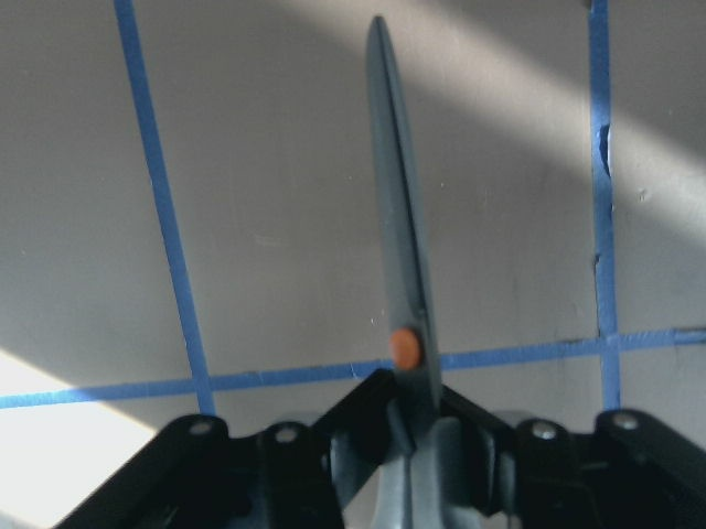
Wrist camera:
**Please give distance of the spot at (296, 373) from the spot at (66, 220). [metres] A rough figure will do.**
Approximately 0.16 m.

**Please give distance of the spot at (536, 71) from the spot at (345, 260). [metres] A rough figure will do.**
Approximately 0.14 m.

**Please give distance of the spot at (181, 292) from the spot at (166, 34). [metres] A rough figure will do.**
Approximately 0.14 m.

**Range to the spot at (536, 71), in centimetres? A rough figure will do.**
That's 26 cm.

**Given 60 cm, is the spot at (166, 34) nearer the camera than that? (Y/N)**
Y

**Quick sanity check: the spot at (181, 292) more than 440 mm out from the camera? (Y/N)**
N

